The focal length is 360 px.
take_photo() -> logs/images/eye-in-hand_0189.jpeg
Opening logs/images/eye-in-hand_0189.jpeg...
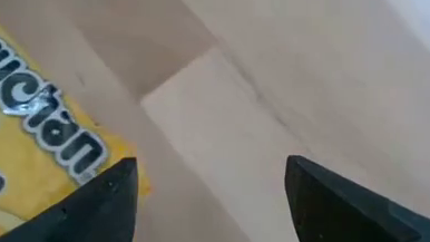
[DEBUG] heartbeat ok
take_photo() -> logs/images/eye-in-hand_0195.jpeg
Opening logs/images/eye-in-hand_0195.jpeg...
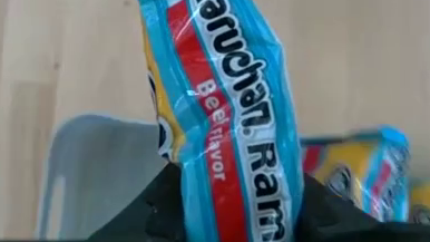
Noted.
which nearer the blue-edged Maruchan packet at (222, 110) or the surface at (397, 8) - the blue-edged Maruchan packet at (222, 110)
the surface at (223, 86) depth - 72 millimeters
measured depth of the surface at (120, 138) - 276 millimeters
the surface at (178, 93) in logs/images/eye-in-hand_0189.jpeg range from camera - 146 millimeters
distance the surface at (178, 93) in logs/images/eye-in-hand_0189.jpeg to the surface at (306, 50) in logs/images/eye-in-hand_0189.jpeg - 64 millimeters
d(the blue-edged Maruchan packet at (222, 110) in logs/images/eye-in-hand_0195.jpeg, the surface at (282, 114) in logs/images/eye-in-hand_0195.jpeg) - 12 millimeters
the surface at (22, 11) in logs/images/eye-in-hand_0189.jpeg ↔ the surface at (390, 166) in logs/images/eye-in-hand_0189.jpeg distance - 167 millimeters
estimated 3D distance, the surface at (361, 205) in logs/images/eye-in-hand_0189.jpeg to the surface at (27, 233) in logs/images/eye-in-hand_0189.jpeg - 63 millimeters
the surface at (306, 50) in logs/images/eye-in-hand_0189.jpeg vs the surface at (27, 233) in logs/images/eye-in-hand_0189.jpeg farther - the surface at (306, 50) in logs/images/eye-in-hand_0189.jpeg
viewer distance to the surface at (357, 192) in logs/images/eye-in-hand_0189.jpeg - 80 millimeters
